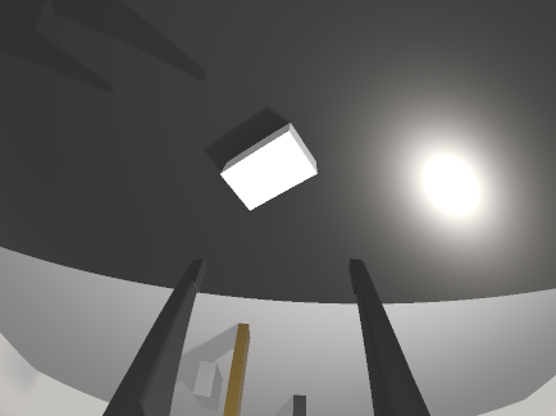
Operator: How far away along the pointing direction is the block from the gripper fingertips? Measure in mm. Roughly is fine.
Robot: Roughly 87mm
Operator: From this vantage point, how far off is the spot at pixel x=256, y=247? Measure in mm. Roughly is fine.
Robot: Roughly 253mm
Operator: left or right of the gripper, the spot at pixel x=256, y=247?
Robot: Left
